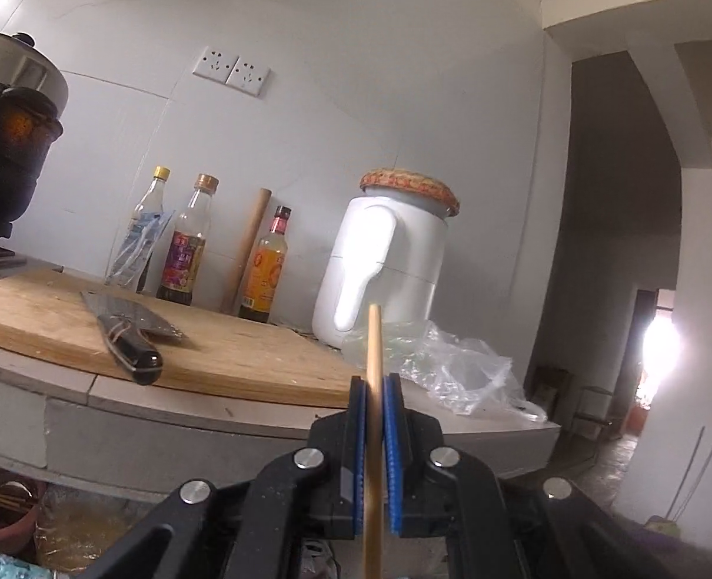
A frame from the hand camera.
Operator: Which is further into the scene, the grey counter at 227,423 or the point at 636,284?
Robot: point at 636,284
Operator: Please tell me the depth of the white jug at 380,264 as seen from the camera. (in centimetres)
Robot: 60
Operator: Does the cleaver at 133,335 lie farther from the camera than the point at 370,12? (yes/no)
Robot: no
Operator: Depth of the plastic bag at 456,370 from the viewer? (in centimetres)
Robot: 41
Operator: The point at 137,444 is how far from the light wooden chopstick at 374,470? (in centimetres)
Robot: 18
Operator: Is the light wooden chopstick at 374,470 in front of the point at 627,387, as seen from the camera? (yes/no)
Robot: yes
